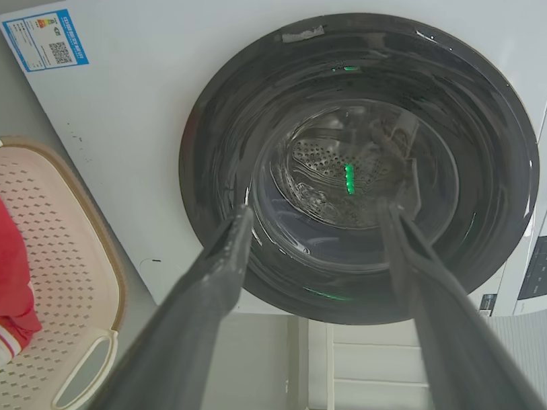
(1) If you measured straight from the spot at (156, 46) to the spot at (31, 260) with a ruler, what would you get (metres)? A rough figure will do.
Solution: Just about 0.36 m.
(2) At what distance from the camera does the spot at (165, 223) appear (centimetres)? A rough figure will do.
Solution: Approximately 63 cm.
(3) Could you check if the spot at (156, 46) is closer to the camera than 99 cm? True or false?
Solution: True.
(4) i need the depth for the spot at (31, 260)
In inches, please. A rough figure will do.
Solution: It's 21 in away.
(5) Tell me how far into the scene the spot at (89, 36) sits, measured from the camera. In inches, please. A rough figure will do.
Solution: Depth: 18 in.
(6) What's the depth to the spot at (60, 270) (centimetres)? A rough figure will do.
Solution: The camera is 53 cm from the spot at (60, 270).
